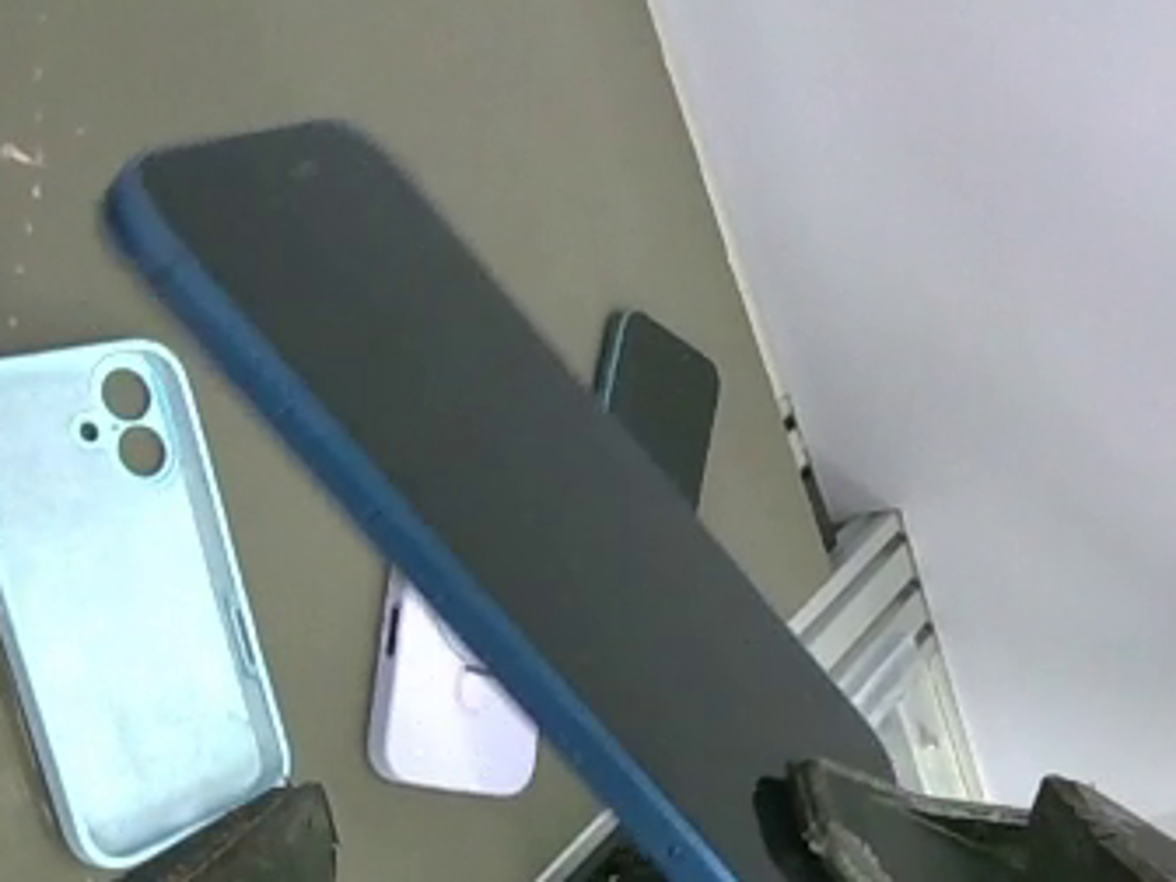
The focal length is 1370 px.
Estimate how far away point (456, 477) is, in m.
0.182
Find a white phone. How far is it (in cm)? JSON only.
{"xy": [449, 733], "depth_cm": 50.8}
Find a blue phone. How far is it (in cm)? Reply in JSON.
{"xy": [323, 285], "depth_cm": 18.1}
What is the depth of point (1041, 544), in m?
0.736
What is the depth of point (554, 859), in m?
0.566
